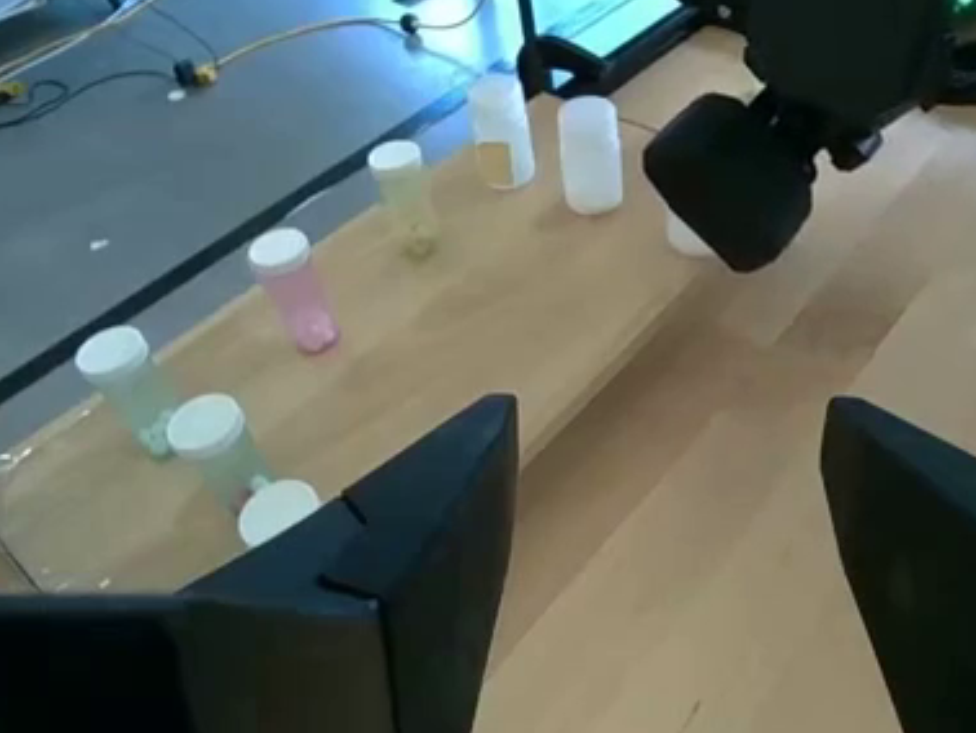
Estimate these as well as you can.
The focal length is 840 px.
Q1. In a 1x2 grid whose cells are indexed by increasing x, which cell contains the pink bottle near (280, 254), column 0 or column 1?
A1. Column 0.

Q2. Reading the photo row by row from the top, which of the pink bottle near (280, 254) or the white cap near (285, 496) would you reach first?
A2. The pink bottle.

Q3. In the camera image, if the gripper moves a little to the left, is it moving toward or away from the pink bottle near (280, 254)?
A3. Toward.

